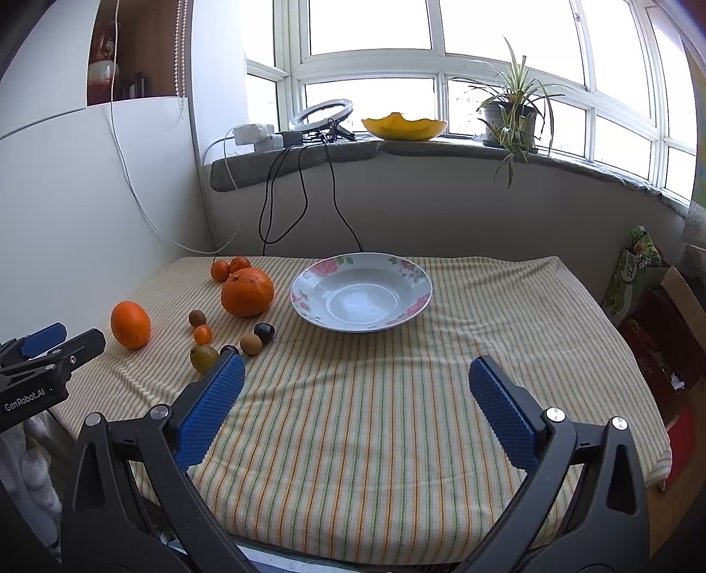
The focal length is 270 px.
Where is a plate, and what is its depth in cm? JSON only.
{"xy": [356, 291], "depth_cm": 38.0}
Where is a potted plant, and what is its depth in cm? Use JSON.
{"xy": [511, 110], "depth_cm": 38.7}
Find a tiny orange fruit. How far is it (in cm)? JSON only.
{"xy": [202, 333], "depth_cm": 29.7}
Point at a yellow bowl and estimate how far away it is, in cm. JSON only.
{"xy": [393, 128], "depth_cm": 48.7}
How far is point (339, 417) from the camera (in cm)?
21.3
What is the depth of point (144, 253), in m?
0.446
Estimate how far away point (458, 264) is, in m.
0.427
